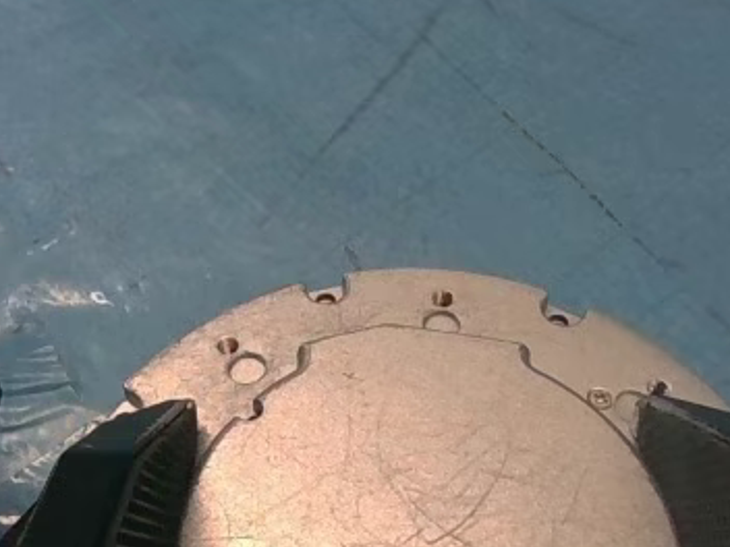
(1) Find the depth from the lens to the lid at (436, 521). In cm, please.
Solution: 8.9 centimeters
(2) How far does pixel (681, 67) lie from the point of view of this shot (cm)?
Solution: 21.7 centimeters
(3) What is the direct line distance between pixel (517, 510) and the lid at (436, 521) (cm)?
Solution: 0.9 centimeters
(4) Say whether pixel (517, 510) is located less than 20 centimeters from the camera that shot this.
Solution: yes
